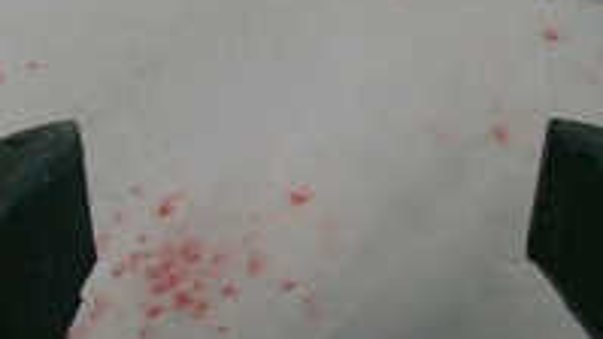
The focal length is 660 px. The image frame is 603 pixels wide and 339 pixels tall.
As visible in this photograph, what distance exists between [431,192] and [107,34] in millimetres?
111

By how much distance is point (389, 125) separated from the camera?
0.152m

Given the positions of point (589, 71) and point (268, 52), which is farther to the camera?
point (268, 52)

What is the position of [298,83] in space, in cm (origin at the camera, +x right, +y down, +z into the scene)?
(-0.1, -2.1, 16.6)

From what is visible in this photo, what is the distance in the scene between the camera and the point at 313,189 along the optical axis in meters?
0.148

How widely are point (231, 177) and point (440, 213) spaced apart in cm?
4.9

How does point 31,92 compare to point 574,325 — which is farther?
point 31,92

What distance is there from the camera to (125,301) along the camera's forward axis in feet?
0.474

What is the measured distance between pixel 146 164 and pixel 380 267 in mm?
66

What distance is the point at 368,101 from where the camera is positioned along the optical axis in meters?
0.157

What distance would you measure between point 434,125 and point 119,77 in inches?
3.52

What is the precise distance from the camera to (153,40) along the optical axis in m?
0.188

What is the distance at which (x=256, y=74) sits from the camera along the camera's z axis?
0.171 meters

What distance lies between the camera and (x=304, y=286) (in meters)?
0.136

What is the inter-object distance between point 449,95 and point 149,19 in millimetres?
93

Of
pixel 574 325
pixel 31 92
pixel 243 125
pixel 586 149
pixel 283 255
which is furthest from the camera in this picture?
pixel 31 92

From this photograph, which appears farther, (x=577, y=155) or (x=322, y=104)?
(x=322, y=104)

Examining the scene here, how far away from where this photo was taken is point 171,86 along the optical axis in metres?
0.177

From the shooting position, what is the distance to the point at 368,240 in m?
0.138

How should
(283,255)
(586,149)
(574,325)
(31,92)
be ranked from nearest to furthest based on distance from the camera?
(586,149) < (574,325) < (283,255) < (31,92)

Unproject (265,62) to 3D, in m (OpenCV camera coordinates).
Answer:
(-0.010, -0.028, 0.173)

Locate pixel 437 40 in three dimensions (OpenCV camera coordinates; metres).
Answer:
(0.033, -0.031, 0.162)
